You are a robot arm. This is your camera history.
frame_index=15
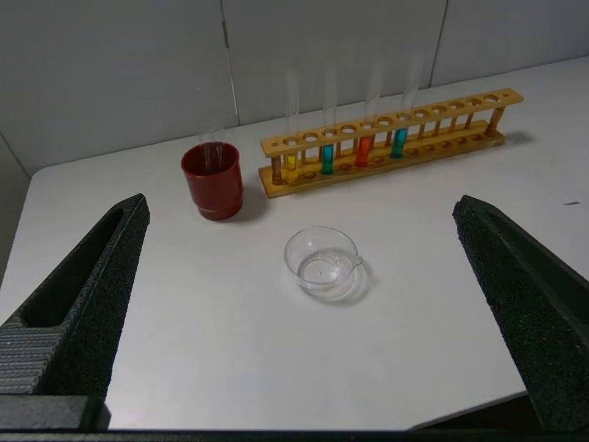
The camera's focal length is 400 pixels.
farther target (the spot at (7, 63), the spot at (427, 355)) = The spot at (7, 63)
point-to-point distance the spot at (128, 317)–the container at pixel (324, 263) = 252 mm
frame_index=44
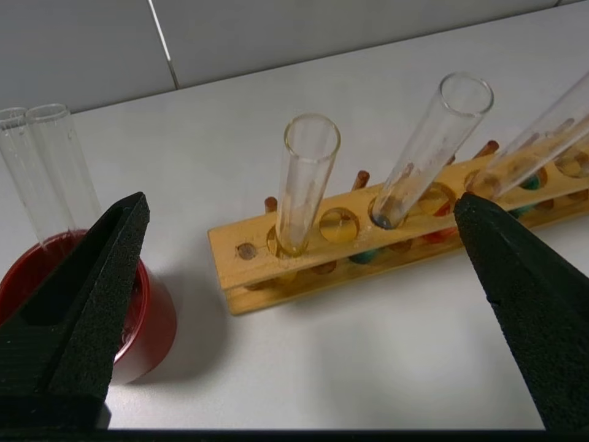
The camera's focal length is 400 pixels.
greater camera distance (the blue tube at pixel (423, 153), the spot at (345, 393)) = The spot at (345, 393)
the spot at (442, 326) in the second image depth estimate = 290 mm
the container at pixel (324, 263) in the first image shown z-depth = 513 mm
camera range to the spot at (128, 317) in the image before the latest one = 468 mm
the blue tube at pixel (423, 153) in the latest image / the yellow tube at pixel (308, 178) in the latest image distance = 47 mm
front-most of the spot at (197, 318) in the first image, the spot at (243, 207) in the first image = The spot at (197, 318) in the first image
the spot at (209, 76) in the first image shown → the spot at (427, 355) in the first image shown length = 545 mm
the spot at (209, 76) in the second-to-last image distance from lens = 675 mm
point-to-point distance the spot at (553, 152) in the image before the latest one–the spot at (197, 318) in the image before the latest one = 592 mm
